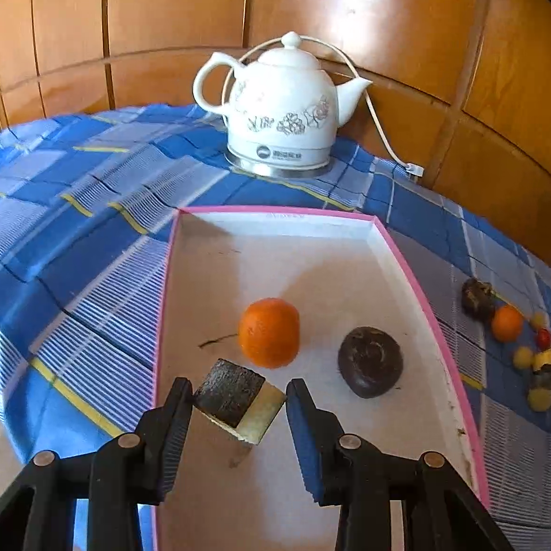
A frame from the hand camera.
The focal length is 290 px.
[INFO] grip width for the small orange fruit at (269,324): 0.035 meters
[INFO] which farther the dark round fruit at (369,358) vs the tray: the dark round fruit
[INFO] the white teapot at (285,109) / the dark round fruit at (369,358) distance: 0.285 meters
